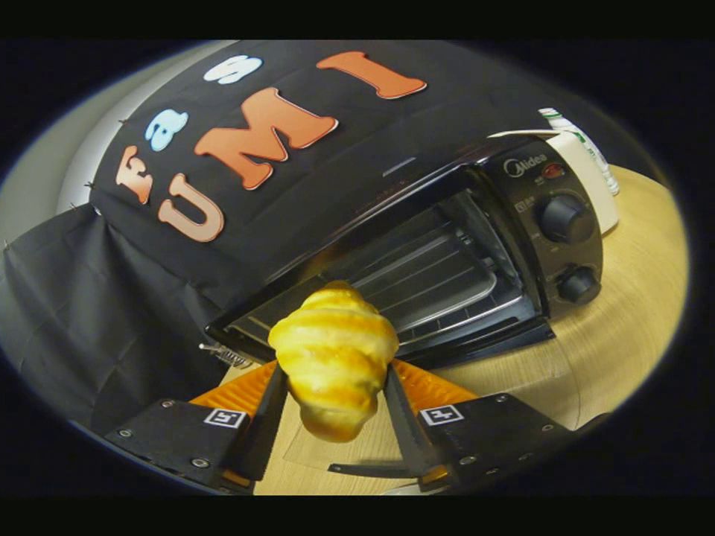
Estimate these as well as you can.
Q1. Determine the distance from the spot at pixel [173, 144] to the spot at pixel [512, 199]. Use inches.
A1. Roughly 38.3 inches

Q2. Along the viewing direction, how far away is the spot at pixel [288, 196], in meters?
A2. Roughly 0.706 meters

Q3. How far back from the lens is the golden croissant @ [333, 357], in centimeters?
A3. Roughly 10.8 centimeters

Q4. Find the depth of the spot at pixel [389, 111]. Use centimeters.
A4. Roughly 53.2 centimeters

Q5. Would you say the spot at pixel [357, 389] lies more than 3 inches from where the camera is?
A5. Yes

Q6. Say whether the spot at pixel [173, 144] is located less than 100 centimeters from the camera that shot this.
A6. Yes

